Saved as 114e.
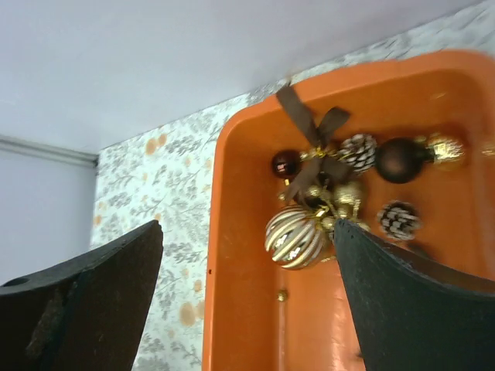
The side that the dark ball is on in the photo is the right.
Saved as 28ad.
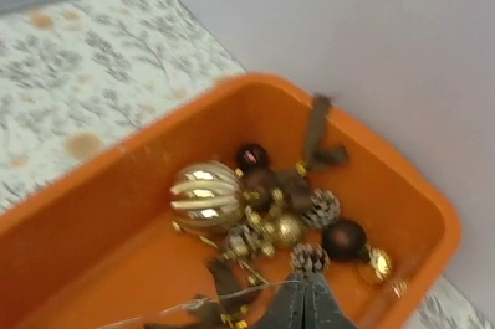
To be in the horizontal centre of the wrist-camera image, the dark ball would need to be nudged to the left.
